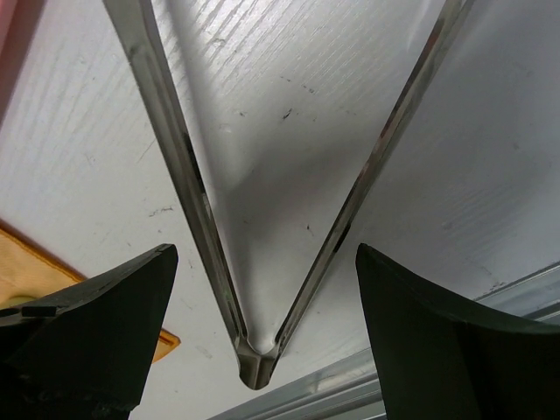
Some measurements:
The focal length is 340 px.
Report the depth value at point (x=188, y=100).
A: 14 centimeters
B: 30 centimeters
A
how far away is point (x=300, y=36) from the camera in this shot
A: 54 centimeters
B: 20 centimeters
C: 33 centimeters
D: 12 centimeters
D
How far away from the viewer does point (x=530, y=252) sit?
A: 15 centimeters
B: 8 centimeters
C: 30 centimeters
A
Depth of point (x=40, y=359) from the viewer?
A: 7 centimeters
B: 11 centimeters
A
